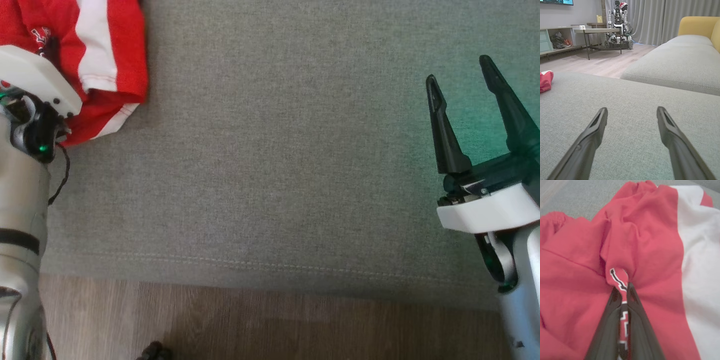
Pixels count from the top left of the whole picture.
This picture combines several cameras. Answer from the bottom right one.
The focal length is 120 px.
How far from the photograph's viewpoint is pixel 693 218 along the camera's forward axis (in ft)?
0.354

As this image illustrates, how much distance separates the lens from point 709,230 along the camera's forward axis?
0.108 meters

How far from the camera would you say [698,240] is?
0.348 feet

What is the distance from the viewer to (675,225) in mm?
107

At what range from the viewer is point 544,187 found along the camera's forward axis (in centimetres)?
64.1

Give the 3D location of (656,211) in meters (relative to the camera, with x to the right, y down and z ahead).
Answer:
(0.022, -0.050, 0.107)

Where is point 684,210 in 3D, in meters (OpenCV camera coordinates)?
(0.046, -0.051, 0.108)

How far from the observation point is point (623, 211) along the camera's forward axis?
0.110 m

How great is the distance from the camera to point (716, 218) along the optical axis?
107 mm

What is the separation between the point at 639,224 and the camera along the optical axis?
0.107 m

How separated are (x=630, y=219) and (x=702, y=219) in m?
0.062
